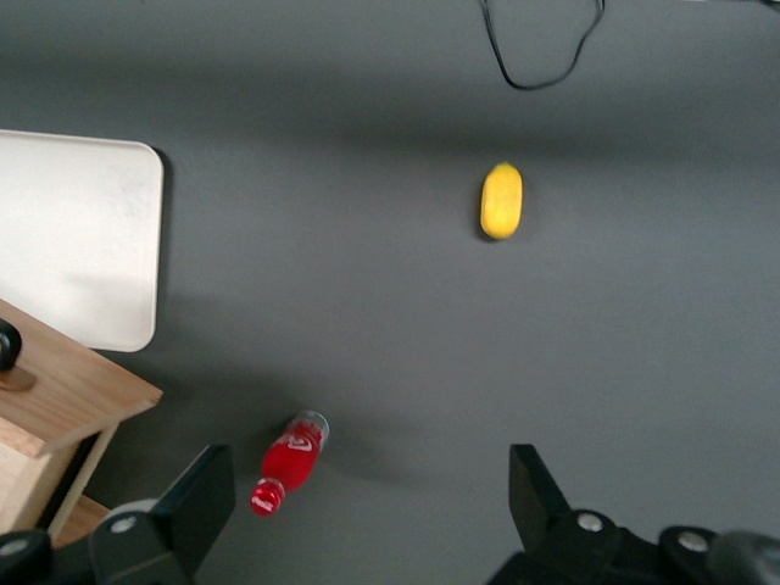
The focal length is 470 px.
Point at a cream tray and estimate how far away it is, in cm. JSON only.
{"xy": [73, 244], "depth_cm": 61.0}
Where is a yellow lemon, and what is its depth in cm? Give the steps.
Location: (501, 201)
Opposite edges: (501, 162), (501, 239)
Apparent size = 239 - 162 = 77 px
Real size ~ 9.2 cm
Distance = focal length * real size / apparent size = 470 * 9.2 / 77 = 56.2 cm
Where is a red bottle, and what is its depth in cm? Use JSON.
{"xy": [290, 463], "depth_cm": 48.9}
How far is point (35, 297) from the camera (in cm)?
61.6
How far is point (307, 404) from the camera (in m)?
0.62
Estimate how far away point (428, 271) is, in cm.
60.3
